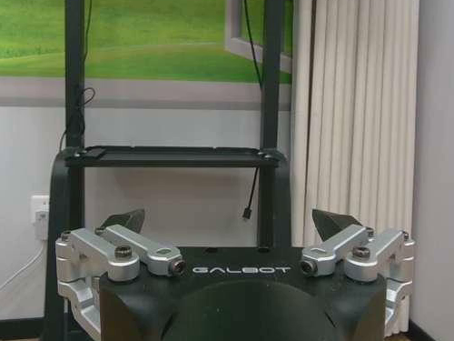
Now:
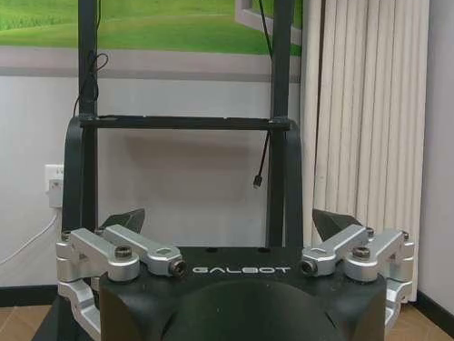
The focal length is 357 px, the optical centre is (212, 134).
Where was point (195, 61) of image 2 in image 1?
[184, 89]
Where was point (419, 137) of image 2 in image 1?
[410, 166]
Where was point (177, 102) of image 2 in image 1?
[166, 131]
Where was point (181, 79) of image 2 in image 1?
[170, 108]
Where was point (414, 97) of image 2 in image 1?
[404, 126]
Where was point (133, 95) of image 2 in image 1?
[122, 124]
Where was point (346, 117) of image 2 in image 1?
[336, 147]
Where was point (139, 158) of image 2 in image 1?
[128, 188]
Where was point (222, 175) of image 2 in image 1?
[211, 203]
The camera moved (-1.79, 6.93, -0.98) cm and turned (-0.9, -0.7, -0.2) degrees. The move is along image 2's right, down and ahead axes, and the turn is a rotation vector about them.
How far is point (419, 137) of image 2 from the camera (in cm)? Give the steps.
Same point in image 1: (410, 166)
Lens distortion: small
With the camera's turn undone = (410, 166) rotated by (0.9, 0.7, 0.2) degrees = (415, 161)
Disparity in y = 161 - 137 = 24 px
Pixels from centre = 161 - 134 = 27 px
Depth = (focal length × move down - pixels from centre × move ahead) / disparity = (357 × 6.93 - 27 × (-0.98)) / 24 = (2474.01 - (-26.46)) / 24 = 2500.47 / 24 = 104.2 cm
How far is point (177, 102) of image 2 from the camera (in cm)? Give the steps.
Same point in image 1: (166, 131)
Lens distortion: small
With the camera's turn undone = (166, 131) rotated by (0.9, 0.7, 0.2) degrees = (170, 125)
Disparity in y = 125 - 102 = 23 px
Pixels from centre = 125 - 134 = -9 px
Depth = (focal length × move down - pixels from centre × move ahead) / disparity = (357 × 6.93 - (-9) × (-0.98)) / 23 = (2474.01 - 8.82) / 23 = 2465.19 / 23 = 107.2 cm
